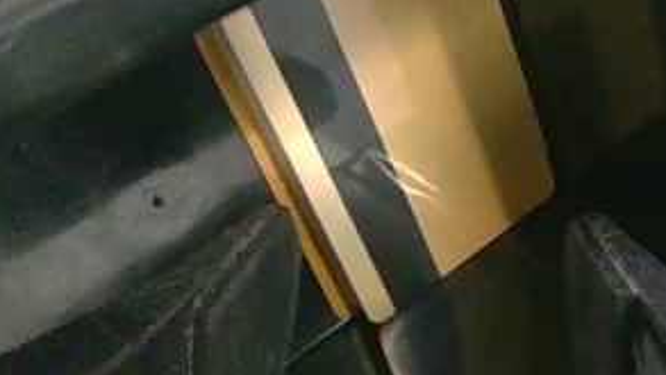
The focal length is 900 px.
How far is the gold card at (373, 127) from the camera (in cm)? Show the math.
Physical span ~ 5.9 cm
Edge pixels: (270, 181), (517, 54)
Span in the image = sqrt((517 - 270)**2 + (181 - 54)**2) = 278 px
Depth = focal length * physical span / span in the image = 900 * 5.9 / 278 = 19.1 cm
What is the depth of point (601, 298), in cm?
10.9
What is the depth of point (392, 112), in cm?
18.2
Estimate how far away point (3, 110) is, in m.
0.08
